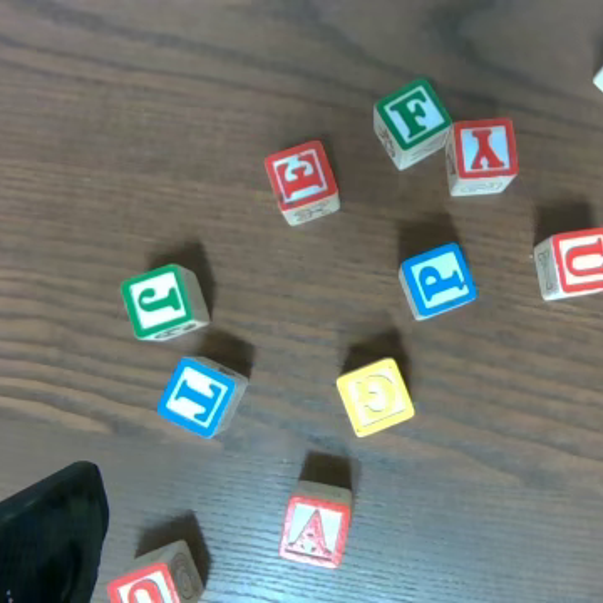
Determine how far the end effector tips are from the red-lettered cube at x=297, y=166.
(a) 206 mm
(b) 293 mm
(a)
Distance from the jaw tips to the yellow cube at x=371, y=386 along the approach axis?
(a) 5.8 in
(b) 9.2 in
(a)
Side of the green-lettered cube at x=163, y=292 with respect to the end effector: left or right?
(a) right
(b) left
(b)
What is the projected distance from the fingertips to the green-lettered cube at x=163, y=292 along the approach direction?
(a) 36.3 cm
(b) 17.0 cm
(b)
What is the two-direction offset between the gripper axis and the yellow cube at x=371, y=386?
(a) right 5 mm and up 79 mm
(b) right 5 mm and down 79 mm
(b)
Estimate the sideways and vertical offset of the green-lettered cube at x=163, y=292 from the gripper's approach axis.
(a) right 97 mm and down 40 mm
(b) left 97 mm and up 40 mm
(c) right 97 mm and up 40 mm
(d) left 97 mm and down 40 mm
(d)
